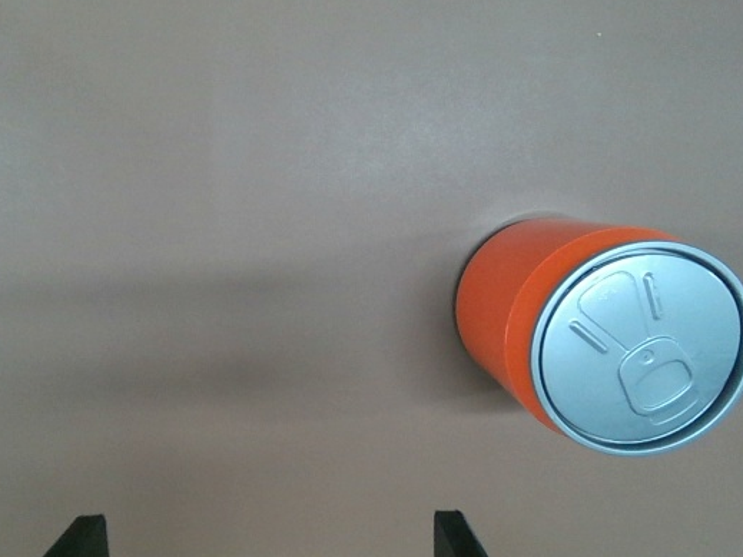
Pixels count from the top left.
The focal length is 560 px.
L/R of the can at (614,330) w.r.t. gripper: right
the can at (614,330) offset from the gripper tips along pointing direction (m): 0.247
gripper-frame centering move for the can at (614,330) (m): 0.241 to the right, 0.023 up
